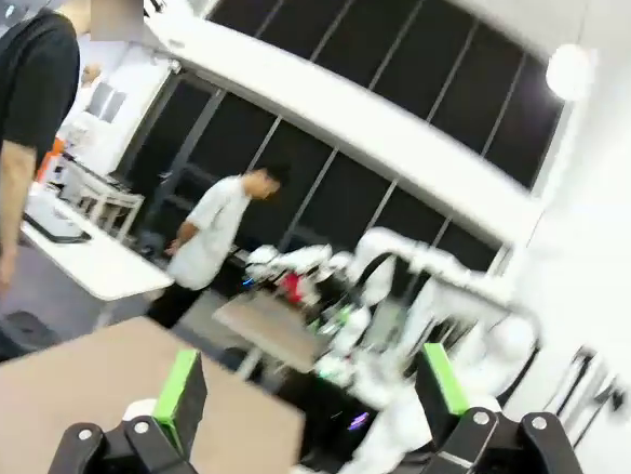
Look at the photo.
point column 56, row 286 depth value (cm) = 270
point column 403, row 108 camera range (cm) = 469
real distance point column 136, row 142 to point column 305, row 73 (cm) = 239
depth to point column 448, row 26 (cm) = 468
